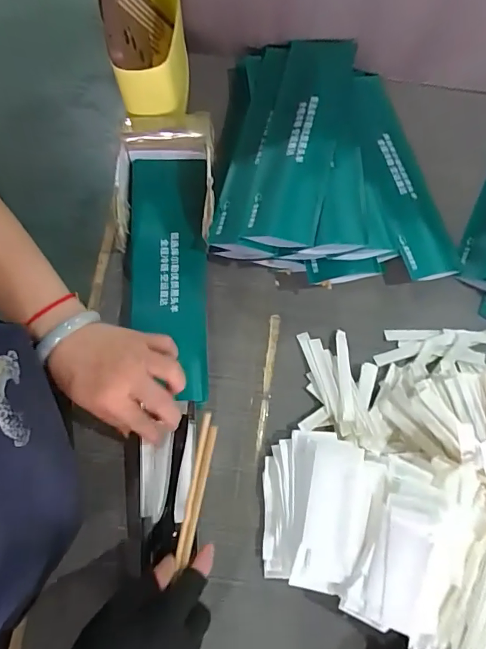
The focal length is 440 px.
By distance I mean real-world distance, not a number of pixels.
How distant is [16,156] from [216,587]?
1521 millimetres

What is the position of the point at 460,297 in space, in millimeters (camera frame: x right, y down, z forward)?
(244, -30, 490)

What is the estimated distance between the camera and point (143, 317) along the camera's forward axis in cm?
46.2

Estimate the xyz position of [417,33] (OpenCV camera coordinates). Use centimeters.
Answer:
(20.2, -33.6, 50.7)

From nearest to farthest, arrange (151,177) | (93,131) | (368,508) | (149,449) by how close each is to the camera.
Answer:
(368,508) < (149,449) < (151,177) < (93,131)

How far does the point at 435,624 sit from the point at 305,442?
0.177 meters

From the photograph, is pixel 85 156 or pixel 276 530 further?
pixel 85 156

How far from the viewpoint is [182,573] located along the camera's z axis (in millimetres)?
367

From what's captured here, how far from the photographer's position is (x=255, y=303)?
0.491 meters

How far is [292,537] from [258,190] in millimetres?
347

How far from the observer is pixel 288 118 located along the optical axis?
0.484 m

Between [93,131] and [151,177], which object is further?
[93,131]

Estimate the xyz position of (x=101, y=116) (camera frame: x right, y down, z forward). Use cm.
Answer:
(-40.8, -59.9, 125.9)

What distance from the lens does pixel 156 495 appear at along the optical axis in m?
0.432

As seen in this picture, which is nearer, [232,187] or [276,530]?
[276,530]

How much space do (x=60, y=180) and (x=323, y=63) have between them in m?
1.123

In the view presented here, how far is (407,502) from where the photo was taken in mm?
376

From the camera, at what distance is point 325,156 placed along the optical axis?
459 mm

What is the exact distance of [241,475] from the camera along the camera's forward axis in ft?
1.461

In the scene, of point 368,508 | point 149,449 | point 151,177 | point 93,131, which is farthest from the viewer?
point 93,131

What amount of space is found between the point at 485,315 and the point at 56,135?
1.341 meters

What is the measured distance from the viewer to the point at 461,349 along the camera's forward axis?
476mm

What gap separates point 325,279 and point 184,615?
330mm
